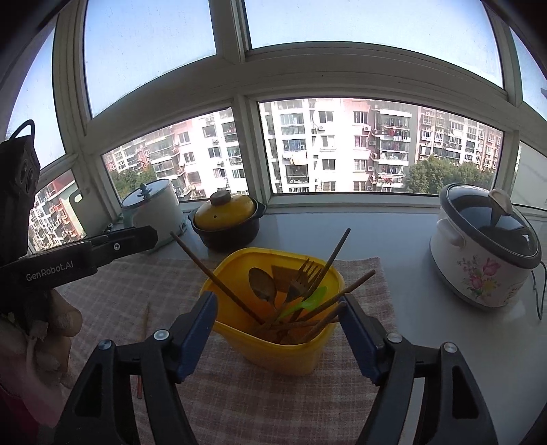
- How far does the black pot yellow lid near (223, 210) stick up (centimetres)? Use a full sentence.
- The black pot yellow lid near (223, 210) rises 12.0 cm from the countertop.
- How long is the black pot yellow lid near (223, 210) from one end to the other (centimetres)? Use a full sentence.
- Measured end to end, the black pot yellow lid near (223, 210) is approximately 14.4 cm.
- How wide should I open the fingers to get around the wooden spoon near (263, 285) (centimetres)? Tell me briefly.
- The wooden spoon near (263, 285) is approximately 3.2 cm in width.
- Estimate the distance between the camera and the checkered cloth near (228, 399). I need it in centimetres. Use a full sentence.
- The distance between the lens and the checkered cloth near (228, 399) is 22.7 cm.
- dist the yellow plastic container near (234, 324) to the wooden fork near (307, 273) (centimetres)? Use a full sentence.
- Taking depth into account, the yellow plastic container near (234, 324) and the wooden fork near (307, 273) are 12.1 cm apart.
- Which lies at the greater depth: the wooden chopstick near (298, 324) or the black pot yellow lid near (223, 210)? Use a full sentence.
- Of the wooden chopstick near (298, 324) and the black pot yellow lid near (223, 210), the one sitting further away is the black pot yellow lid.
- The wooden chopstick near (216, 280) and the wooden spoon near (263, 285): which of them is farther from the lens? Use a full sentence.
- Of the wooden chopstick near (216, 280) and the wooden spoon near (263, 285), the more remote from the camera is the wooden spoon.
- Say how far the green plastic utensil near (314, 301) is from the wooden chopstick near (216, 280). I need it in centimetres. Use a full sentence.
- Taking depth into account, the green plastic utensil near (314, 301) and the wooden chopstick near (216, 280) are 11.1 cm apart.
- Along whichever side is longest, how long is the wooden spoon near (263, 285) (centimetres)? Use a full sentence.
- Taking its longest dimension, the wooden spoon near (263, 285) measures about 5.1 cm.
